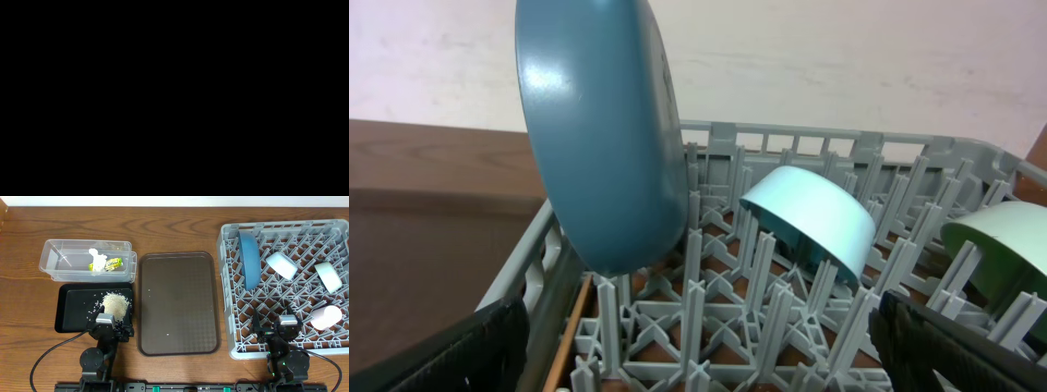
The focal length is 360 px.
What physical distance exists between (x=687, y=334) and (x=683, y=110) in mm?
415

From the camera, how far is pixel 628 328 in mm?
272

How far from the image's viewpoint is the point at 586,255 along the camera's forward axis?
0.585 ft

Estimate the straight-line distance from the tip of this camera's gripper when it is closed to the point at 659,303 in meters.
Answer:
0.206

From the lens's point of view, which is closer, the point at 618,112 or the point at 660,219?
the point at 618,112

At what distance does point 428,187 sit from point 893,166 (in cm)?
59.4

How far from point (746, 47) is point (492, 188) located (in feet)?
1.324

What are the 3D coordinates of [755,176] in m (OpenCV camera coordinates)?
(0.078, -0.022, 0.454)

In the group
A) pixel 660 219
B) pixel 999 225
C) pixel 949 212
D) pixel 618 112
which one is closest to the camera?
pixel 618 112

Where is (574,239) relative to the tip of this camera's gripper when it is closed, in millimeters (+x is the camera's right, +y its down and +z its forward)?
(-56, -14, 73)

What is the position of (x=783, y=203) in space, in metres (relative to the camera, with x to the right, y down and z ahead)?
(0.067, 0.007, 0.266)

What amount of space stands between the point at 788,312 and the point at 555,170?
0.157 meters

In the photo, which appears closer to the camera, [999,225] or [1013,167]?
[999,225]

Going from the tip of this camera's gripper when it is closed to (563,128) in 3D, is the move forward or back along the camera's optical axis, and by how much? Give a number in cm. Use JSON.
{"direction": "forward", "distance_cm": 5.1}

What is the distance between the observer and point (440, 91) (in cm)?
57.0

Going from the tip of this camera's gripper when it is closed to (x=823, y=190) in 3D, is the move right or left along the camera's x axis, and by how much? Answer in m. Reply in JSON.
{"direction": "right", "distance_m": 0.097}

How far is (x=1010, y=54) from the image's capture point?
52.7 centimetres

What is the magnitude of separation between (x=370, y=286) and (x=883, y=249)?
0.499 metres

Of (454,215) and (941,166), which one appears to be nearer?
(454,215)

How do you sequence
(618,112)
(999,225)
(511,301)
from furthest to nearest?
(999,225), (618,112), (511,301)

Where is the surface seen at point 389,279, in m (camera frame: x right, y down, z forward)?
(-0.270, 0.075, 0.311)

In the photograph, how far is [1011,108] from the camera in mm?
568

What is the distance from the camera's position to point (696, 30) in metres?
0.514

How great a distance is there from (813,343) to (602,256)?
184 mm

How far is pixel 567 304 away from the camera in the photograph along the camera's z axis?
27.9 cm

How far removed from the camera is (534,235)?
0.744 feet

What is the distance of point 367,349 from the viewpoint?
254 millimetres
